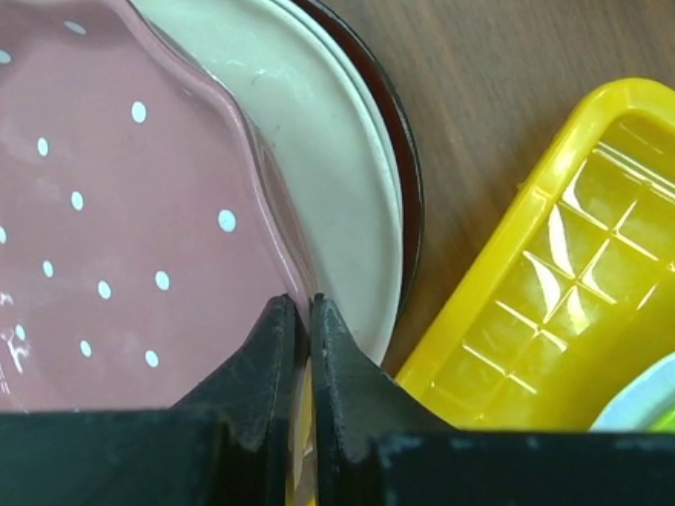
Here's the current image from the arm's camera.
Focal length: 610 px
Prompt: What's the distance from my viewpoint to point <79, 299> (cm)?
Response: Around 21.1 centimeters

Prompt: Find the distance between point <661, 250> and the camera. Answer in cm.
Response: Around 26.5 centimeters

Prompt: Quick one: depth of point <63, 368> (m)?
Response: Around 0.219 meters

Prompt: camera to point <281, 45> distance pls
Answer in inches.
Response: Around 8.3 inches

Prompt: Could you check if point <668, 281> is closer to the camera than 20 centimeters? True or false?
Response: False

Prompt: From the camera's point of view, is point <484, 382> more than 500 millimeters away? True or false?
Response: False

